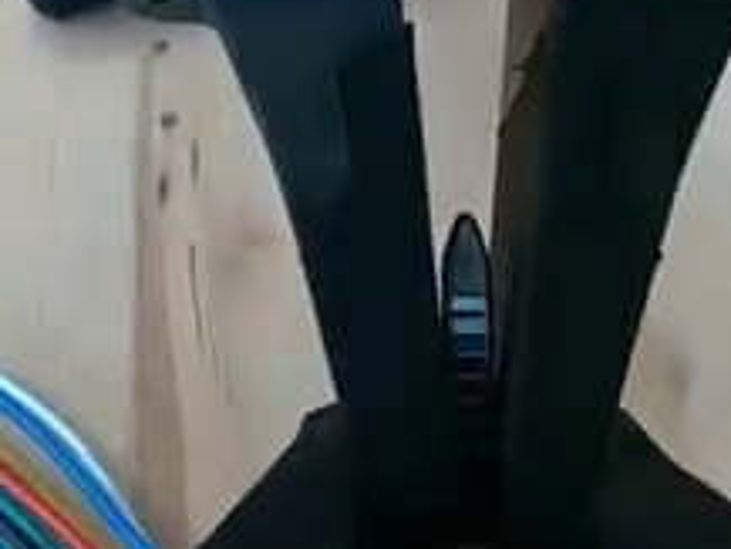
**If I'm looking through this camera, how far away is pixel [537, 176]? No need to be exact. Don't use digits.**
Seventy-seven millimetres.

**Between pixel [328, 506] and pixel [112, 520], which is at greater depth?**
Pixel [112, 520].

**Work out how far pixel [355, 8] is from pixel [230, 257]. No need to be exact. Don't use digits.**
One hundred fifty-three millimetres.

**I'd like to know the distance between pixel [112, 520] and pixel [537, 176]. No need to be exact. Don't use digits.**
One hundred twenty-eight millimetres.

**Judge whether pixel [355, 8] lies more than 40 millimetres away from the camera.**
Yes.

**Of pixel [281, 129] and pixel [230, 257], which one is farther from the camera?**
Pixel [230, 257].

